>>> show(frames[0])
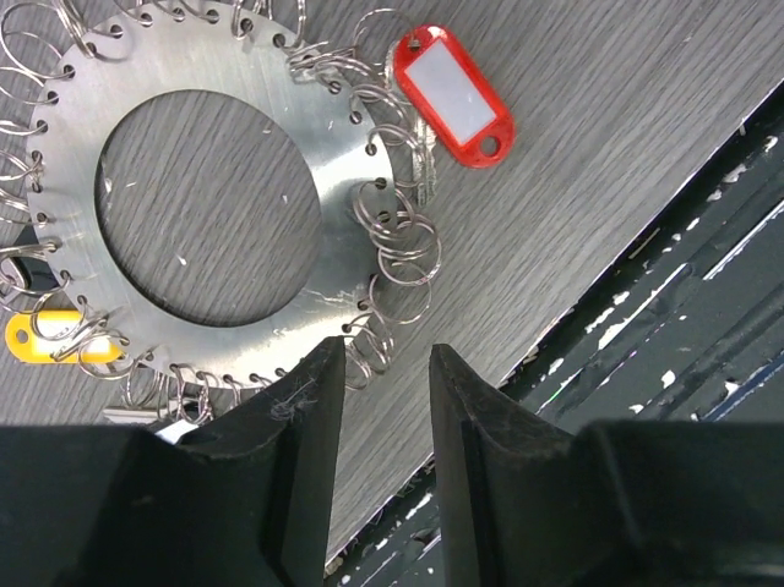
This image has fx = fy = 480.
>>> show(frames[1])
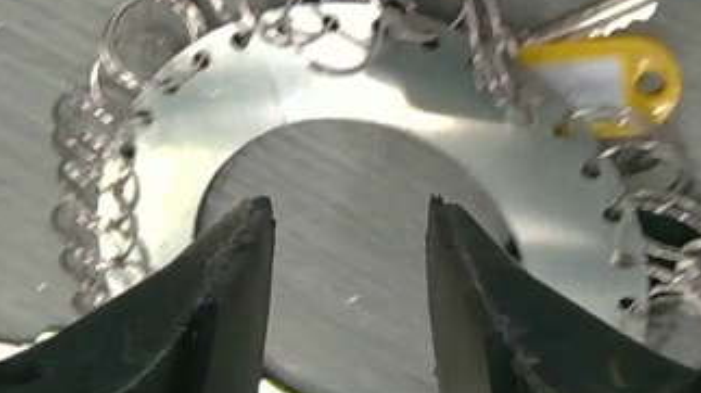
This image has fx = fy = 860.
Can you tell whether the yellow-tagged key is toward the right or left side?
right
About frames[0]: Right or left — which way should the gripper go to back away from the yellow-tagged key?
right
